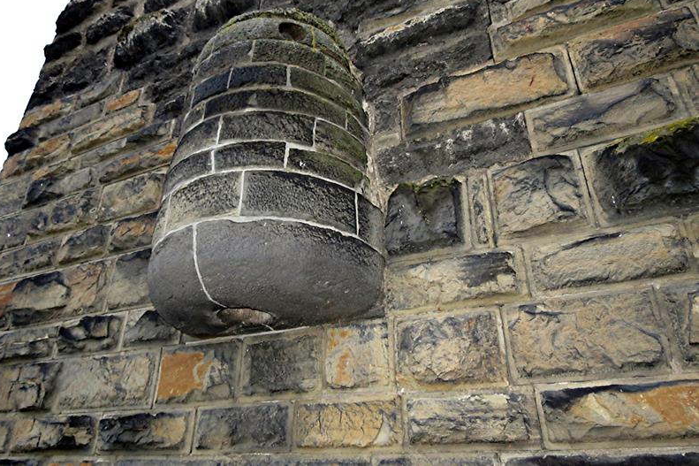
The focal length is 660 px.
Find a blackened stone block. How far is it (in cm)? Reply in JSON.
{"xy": [299, 199], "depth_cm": 171.2}
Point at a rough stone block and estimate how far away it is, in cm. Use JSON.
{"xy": [487, 90], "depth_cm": 197.4}
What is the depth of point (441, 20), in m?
2.208
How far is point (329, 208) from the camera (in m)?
1.743
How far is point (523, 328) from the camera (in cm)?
158.2
